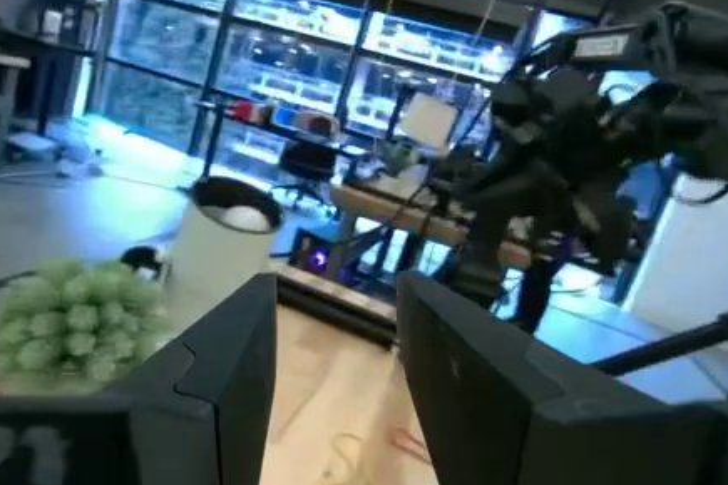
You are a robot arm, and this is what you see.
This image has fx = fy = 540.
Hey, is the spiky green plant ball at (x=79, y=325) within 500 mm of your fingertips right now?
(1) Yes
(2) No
(1) Yes
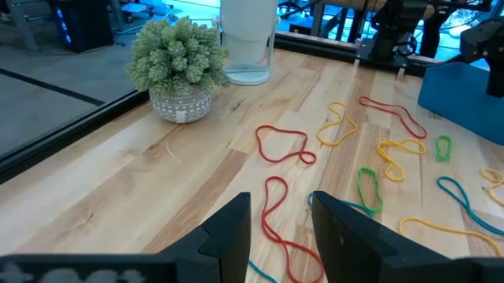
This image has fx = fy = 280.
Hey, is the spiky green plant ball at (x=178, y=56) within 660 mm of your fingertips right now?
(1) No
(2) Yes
(2) Yes
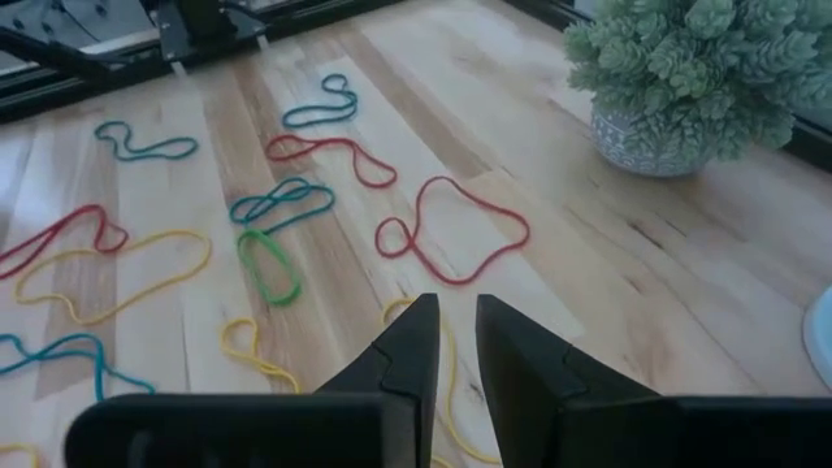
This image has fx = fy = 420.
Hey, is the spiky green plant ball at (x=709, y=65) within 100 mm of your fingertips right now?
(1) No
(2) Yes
(1) No
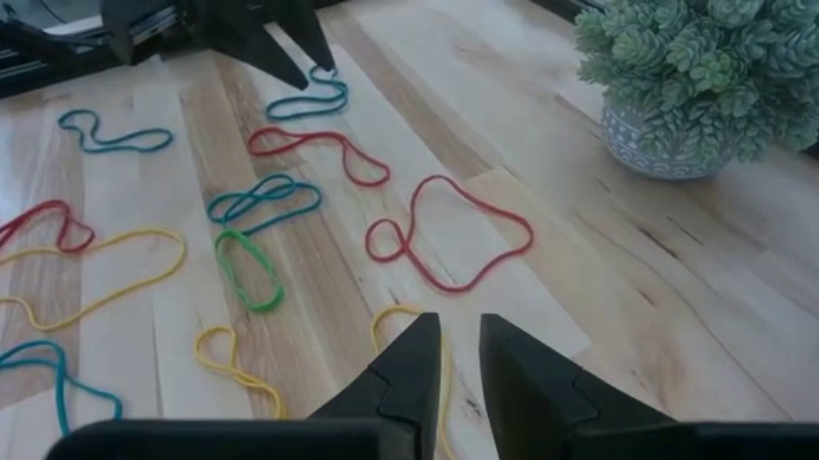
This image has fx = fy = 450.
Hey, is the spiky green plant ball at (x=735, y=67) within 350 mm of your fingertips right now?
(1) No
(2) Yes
(2) Yes
